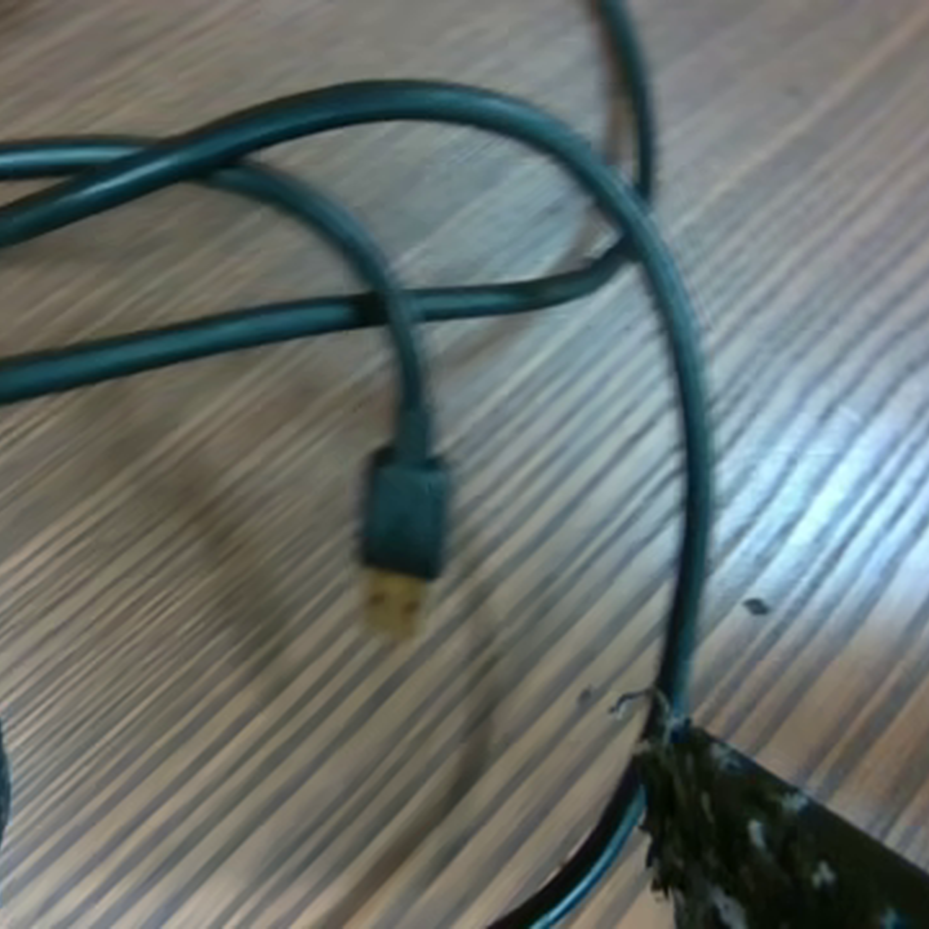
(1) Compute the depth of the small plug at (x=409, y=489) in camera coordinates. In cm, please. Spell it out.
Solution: Seventeen centimetres.
